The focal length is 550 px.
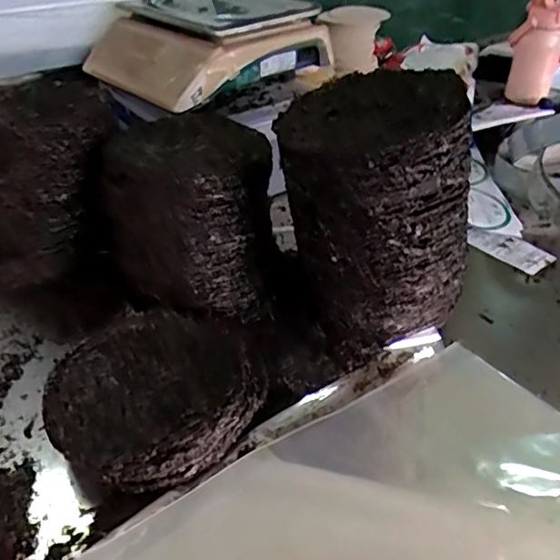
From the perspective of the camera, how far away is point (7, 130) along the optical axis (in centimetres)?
64.4

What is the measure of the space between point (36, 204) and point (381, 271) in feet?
1.42

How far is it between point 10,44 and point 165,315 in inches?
30.65

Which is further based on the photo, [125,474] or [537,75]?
[537,75]

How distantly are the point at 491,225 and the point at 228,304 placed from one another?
46.7 centimetres

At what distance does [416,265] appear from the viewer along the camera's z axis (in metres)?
0.59

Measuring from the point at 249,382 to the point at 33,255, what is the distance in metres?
0.39

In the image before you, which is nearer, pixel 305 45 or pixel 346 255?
pixel 346 255

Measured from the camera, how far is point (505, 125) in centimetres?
113.5

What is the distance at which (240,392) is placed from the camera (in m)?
0.55

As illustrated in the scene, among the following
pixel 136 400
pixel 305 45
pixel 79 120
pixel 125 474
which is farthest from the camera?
pixel 305 45

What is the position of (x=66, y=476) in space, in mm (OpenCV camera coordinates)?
(-209, 193, 542)

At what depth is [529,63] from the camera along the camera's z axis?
1.28m

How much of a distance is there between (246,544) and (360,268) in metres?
0.29

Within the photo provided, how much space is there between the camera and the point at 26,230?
73.9 cm

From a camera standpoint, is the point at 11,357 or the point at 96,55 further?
the point at 96,55

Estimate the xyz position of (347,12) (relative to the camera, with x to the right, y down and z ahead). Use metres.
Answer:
(0.150, -0.594, 1.225)

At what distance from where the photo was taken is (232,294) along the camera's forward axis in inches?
27.45

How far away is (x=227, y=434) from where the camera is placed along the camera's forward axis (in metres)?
0.53

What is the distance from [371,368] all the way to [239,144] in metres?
0.33

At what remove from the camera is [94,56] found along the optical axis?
3.234 feet

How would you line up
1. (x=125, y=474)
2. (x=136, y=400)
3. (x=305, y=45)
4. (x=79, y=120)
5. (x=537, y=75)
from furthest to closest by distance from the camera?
1. (x=537, y=75)
2. (x=305, y=45)
3. (x=79, y=120)
4. (x=136, y=400)
5. (x=125, y=474)

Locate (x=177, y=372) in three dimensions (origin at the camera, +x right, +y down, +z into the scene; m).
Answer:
(-0.108, 0.097, 0.583)
